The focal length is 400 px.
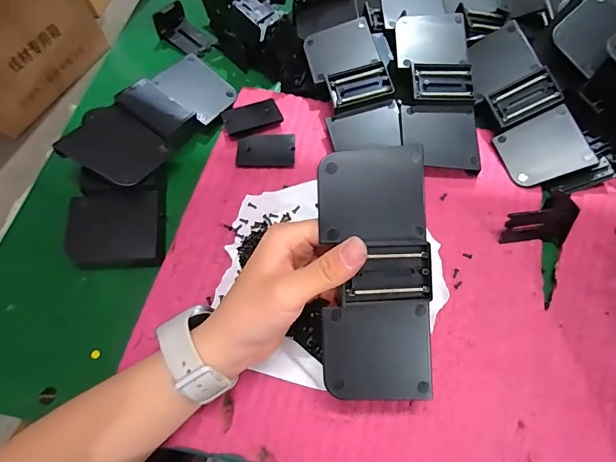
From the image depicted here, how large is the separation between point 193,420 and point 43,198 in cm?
24.4

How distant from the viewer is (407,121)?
36.3 centimetres

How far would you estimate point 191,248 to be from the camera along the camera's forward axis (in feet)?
1.16

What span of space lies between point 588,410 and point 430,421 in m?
0.12

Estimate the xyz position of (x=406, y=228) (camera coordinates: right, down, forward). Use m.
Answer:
(0.065, -0.002, 0.256)

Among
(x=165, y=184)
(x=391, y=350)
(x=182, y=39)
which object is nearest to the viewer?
(x=391, y=350)

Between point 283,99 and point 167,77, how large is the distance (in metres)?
0.12

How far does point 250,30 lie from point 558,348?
403 millimetres

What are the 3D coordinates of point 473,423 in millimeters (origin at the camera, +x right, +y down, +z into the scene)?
(122, 141, 283)

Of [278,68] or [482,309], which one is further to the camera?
[278,68]

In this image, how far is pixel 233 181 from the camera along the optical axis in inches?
14.90

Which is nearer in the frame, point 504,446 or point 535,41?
point 504,446

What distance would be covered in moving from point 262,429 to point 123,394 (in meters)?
0.10

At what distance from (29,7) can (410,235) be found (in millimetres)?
1496

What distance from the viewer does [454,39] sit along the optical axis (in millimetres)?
381

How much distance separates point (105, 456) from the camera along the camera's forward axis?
0.26 m

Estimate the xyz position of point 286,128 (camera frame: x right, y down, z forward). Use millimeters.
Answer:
(-21, -102, 401)

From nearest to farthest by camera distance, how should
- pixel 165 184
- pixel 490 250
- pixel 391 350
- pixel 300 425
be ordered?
pixel 391 350, pixel 300 425, pixel 490 250, pixel 165 184

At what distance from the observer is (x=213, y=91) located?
0.43m

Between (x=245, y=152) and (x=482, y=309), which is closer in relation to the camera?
(x=482, y=309)

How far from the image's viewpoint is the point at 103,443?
9.98 inches

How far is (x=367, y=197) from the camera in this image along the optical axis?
0.26m

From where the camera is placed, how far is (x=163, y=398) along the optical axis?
10.41 inches
